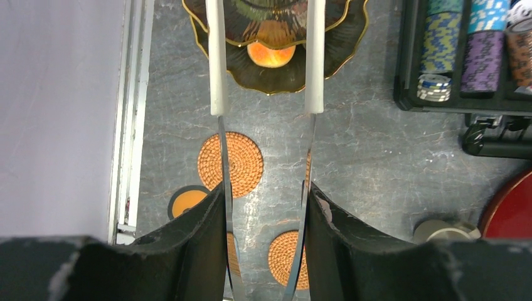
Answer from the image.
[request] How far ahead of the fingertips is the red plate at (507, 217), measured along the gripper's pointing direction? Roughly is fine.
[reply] 9 centimeters
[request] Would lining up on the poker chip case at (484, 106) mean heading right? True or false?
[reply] true
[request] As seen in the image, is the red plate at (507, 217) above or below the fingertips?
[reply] below
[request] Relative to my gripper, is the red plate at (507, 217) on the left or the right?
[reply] right
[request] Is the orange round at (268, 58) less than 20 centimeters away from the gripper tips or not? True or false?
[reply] false
